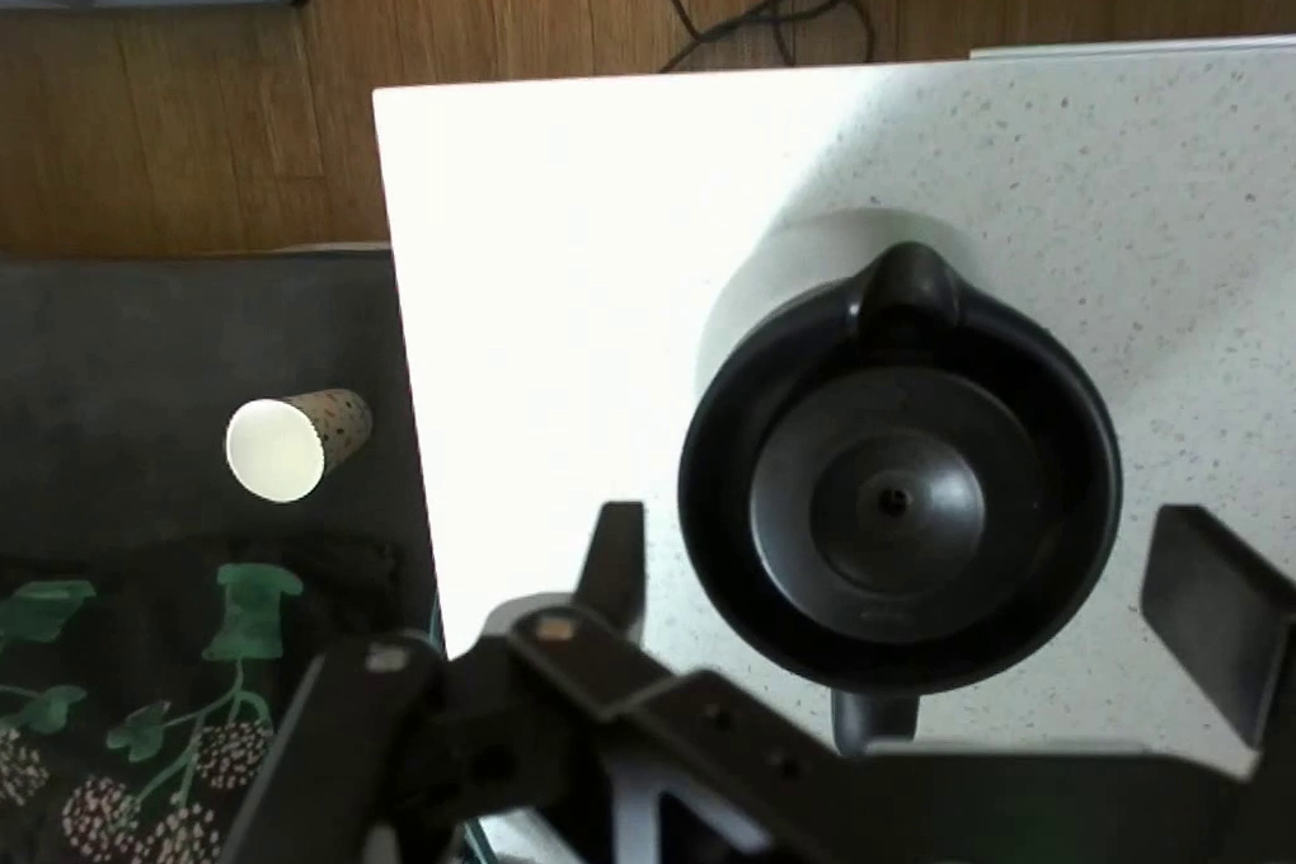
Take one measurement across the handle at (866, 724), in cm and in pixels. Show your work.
Physical span: about 2.8 cm
Edges: (831, 721), (915, 729)
Span in the image = sqrt((915 - 831)^2 + (729 - 721)^2) = 84 px
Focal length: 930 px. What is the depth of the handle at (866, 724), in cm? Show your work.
Distance = focal length * physical span / span in the image = 930 * 2.8 / 84 = 31.0 cm
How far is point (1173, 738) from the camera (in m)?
0.486
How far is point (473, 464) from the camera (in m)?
0.478
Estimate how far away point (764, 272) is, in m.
0.424
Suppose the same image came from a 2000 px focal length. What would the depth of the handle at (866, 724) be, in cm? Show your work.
Distance = focal length * physical span / span in the image = 2000 * 2.8 / 84 = 66.7 cm
